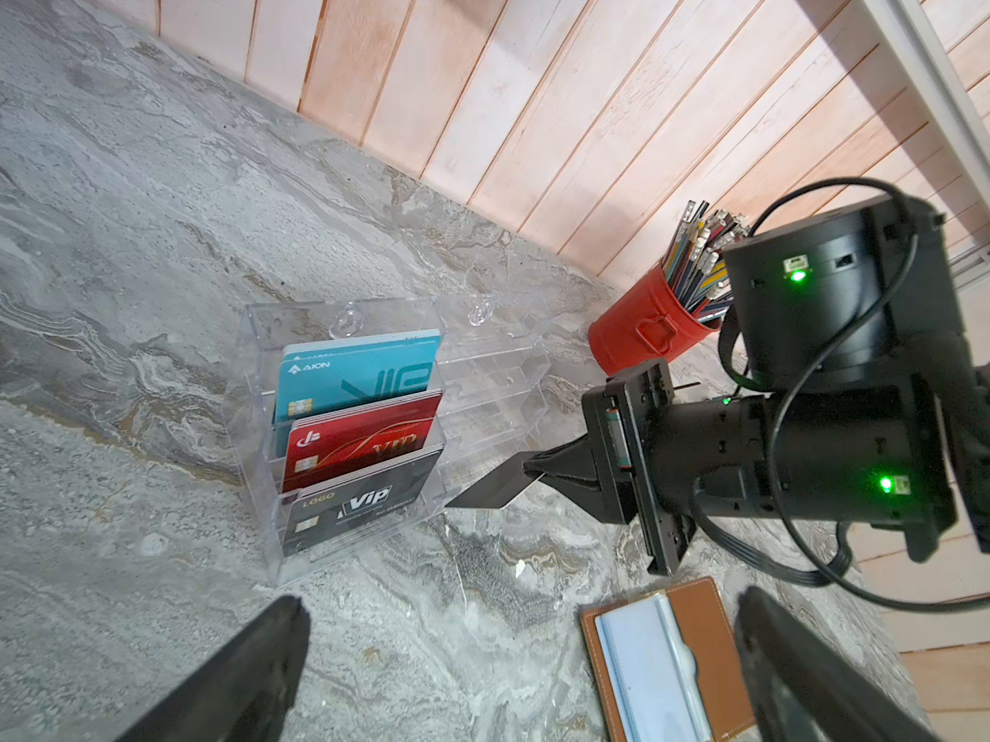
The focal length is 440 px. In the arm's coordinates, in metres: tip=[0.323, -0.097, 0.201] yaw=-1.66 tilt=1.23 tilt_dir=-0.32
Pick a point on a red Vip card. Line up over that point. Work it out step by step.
Red Vip card: at (343, 441)
Spot straight below the gripper: (305, 701)
Gap right in the picture ≈ -0.024 m (measured parallel to the ground, though from here the point appears right of the landing spot)
Gap up in the picture ≈ 0.097 m
Picture right, in the arm's axes = (cos(yaw), sin(yaw)) = (cos(-1.66), sin(-1.66)) = (-0.089, -0.996)
Picture up, in the arm's axes = (-sin(yaw), cos(yaw)) = (0.996, -0.089)
Move = gap right × picture right + gap up × picture up = -0.024 × (-0.089, -0.996) + 0.097 × (0.996, -0.089) = (0.099, 0.015) m
New position = tip + move = (0.323, -0.097) + (0.099, 0.015) = (0.422, -0.082) m
Length of the move = √(0.099² + 0.015²) = 0.100 m
Lined up before moving (within 0.02 m)? 0.100 ≥ 0.02, so no
